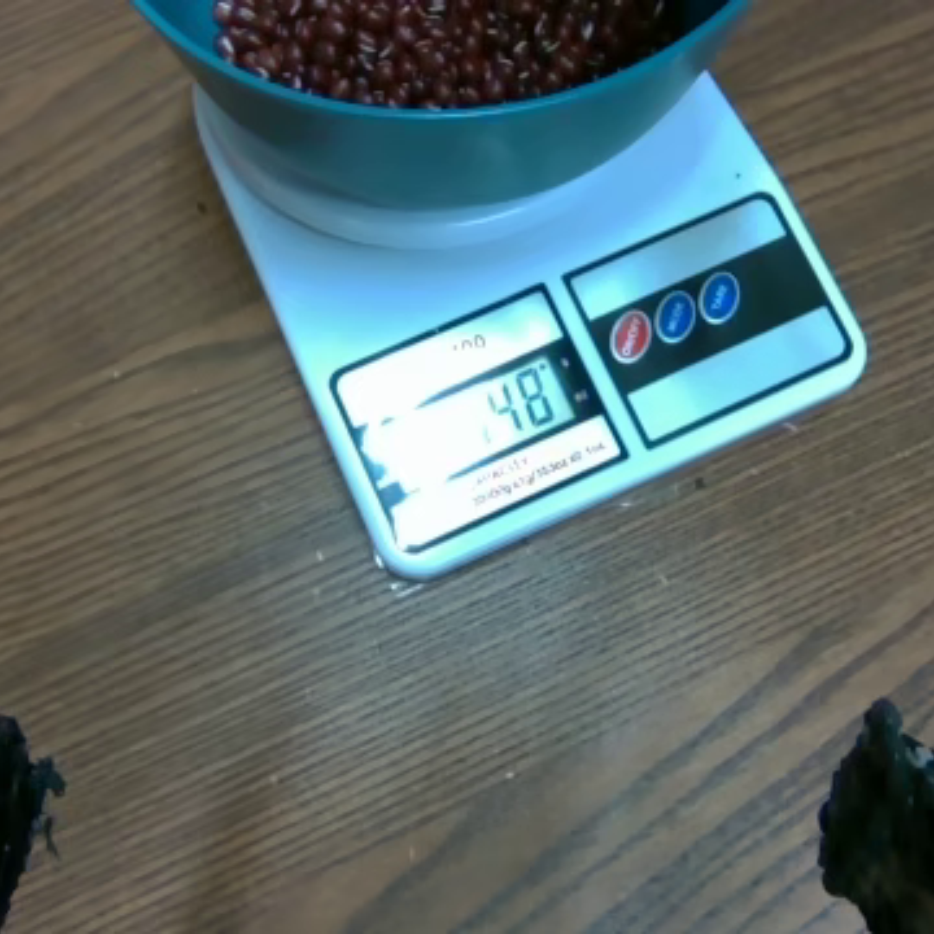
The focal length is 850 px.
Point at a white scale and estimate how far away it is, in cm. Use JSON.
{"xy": [553, 338], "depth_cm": 23.9}
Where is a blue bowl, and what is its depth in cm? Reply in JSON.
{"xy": [483, 154], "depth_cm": 17.9}
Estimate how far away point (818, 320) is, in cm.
24.0
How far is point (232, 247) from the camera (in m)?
0.27
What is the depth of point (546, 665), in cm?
23.2
